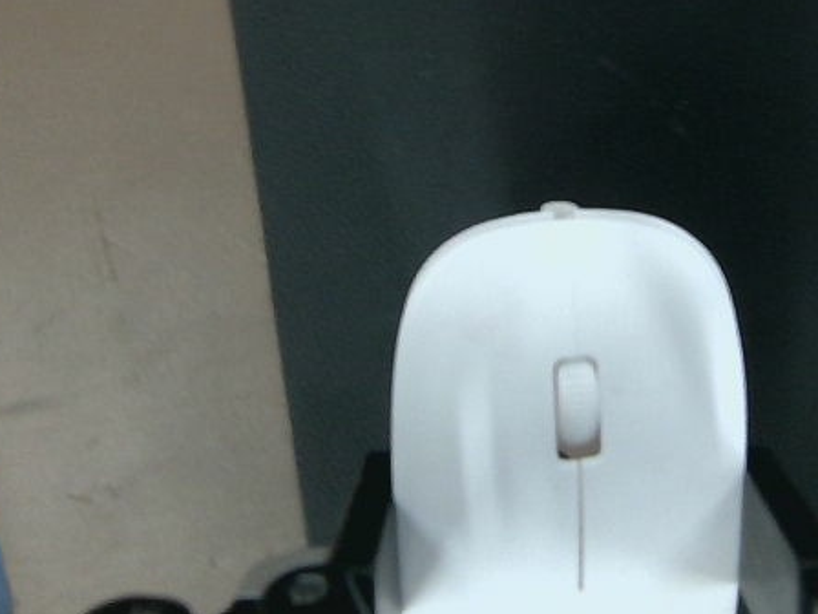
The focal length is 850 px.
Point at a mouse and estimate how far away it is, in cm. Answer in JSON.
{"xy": [568, 415], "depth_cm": 13.6}
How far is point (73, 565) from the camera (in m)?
0.208
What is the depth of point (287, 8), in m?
0.188
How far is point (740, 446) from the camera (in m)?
0.142
